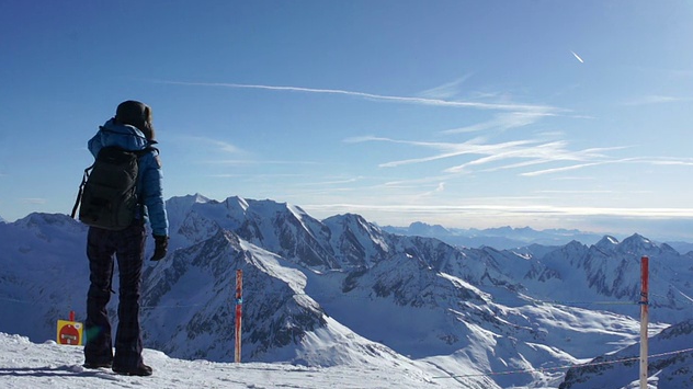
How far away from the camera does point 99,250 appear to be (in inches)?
264

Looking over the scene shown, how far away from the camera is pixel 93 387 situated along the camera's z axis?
612cm

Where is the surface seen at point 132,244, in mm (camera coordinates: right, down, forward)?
(-2640, 621, 6710)

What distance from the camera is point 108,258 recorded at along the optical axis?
6776 millimetres

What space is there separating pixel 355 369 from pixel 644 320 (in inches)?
233

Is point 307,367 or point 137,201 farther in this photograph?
point 307,367

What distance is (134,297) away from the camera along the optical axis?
6944 mm

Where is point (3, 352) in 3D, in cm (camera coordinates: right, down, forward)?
(-504, 232, 802)

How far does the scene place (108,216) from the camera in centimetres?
631

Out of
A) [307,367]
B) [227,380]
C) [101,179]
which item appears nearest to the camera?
[101,179]

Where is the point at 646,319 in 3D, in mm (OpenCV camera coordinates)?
(5917, 2467, 10756)

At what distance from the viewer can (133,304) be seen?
6920 millimetres

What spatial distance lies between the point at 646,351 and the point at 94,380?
9.81 meters

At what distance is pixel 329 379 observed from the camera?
10.0m

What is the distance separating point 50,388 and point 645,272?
10.3 m

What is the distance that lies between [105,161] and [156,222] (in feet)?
2.99

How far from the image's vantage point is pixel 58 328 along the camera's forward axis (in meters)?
15.7

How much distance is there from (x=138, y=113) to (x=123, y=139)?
559 millimetres

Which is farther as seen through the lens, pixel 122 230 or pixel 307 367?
pixel 307 367

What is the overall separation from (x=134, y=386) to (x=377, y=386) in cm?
476

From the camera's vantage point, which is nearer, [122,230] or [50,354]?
[122,230]

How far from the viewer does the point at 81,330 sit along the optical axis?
1546 cm

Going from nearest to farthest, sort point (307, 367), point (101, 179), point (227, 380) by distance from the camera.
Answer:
point (101, 179) → point (227, 380) → point (307, 367)
